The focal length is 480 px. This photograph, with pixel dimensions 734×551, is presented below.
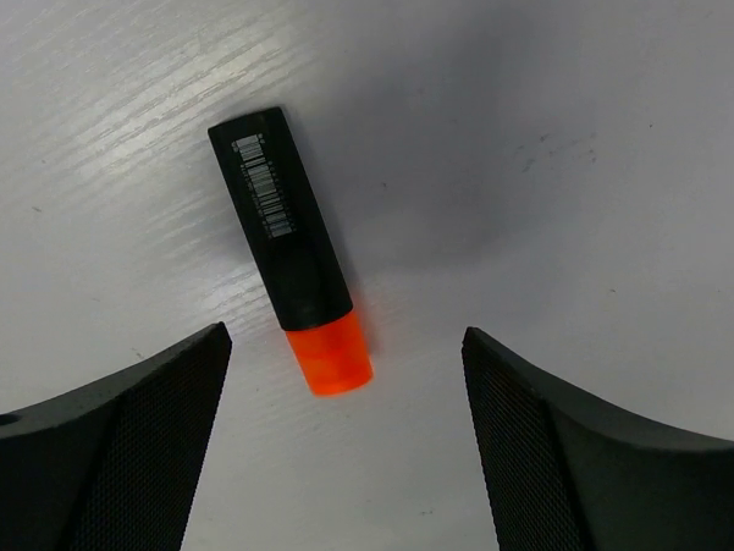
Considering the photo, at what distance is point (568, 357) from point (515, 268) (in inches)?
2.01

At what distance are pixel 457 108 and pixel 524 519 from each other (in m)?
0.12

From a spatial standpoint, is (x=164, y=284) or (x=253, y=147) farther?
(x=164, y=284)

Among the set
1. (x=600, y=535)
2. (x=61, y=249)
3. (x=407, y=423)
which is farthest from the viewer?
(x=407, y=423)

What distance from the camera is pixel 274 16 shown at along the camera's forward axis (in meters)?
0.14

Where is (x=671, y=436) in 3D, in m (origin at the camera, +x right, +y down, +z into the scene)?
(0.043, 0.023, 0.067)

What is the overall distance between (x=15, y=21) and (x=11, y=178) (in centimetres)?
4.8

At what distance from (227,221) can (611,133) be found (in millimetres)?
133

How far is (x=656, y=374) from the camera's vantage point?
0.683 feet

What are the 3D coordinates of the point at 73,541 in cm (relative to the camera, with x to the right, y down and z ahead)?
(-4.6, 4.1, 7.3)

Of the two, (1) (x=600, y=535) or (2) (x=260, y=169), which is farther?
(2) (x=260, y=169)

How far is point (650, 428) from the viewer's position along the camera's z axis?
0.07 metres

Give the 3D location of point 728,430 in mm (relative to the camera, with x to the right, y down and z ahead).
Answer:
(172, 74, 227)

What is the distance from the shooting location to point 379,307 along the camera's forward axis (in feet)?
0.60

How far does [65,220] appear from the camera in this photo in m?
0.16

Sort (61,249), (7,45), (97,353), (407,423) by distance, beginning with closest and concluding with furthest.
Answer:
1. (7,45)
2. (61,249)
3. (97,353)
4. (407,423)

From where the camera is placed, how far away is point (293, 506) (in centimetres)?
23.2

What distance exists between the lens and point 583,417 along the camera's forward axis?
79 mm

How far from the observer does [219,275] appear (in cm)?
17.4

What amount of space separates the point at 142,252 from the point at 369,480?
0.15 metres

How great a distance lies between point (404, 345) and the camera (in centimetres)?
19.3

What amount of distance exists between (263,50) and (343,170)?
4.3 cm
